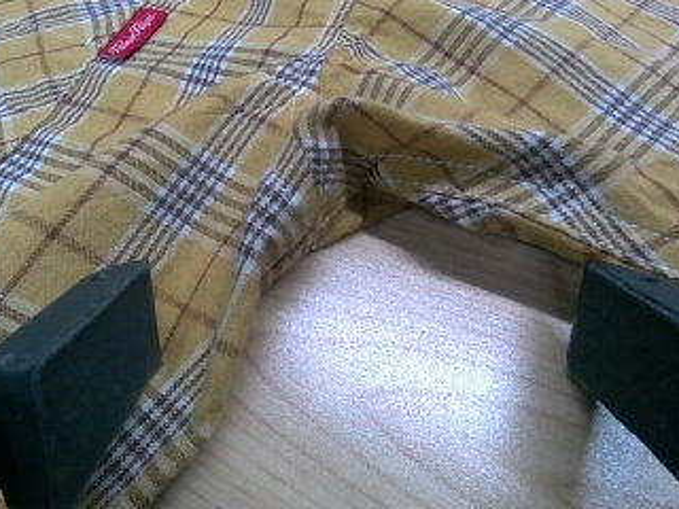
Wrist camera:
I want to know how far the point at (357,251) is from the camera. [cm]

Depth: 11.0 cm.

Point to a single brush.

I don't see the single brush anywhere in the frame.

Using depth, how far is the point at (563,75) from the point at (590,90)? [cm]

0.8 cm or so.

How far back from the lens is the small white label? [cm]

I don't see a small white label.

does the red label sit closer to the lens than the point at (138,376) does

No

